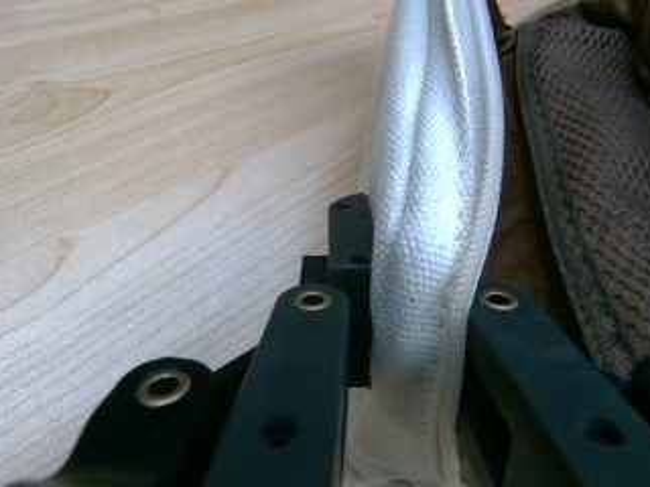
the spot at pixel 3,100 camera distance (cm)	18.1
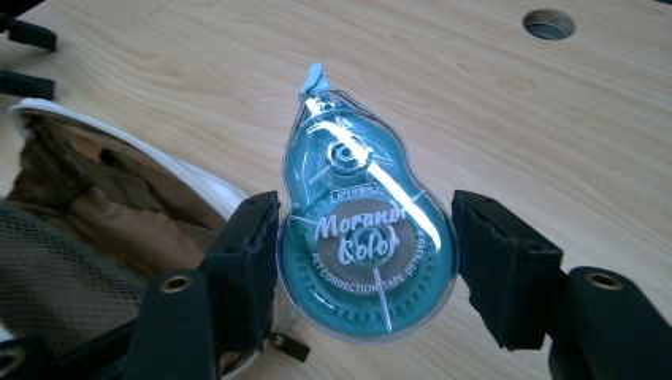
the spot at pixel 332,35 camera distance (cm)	36.9
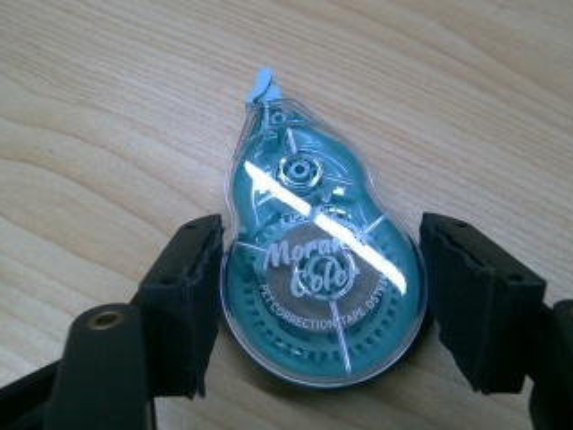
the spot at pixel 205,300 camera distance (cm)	7.7
